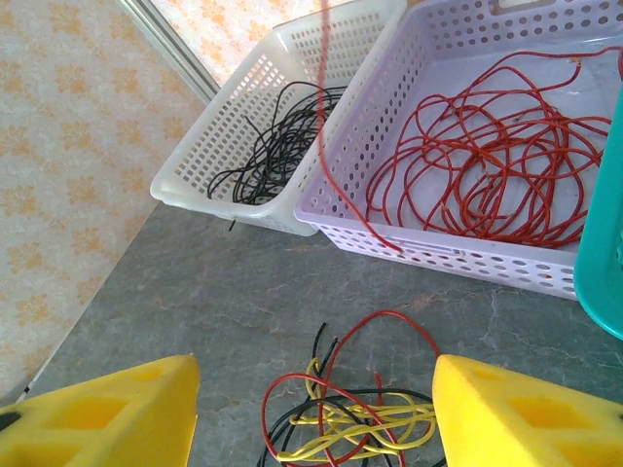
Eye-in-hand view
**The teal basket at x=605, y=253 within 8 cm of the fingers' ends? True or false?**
False

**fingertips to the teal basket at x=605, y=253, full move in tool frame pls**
Right by 15.1 cm, then down by 2.4 cm, then forward by 10.2 cm

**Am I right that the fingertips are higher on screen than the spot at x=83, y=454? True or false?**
True

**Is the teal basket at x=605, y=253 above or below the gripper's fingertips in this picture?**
Above

